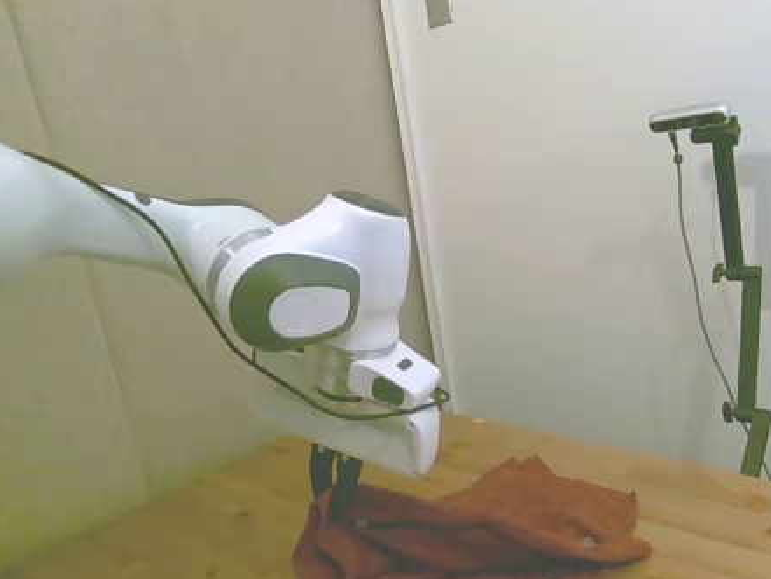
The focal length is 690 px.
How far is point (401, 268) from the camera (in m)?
0.624
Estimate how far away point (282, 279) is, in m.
0.540
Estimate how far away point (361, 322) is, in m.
0.619
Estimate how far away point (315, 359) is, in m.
0.642
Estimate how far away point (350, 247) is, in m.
0.586
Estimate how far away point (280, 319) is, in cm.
55.0
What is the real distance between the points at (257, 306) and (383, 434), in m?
0.196
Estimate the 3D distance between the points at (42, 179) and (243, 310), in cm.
16.2
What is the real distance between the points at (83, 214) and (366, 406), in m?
0.291
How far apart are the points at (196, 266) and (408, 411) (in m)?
0.228
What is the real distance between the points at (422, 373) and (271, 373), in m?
0.158
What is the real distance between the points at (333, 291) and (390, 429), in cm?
16.9
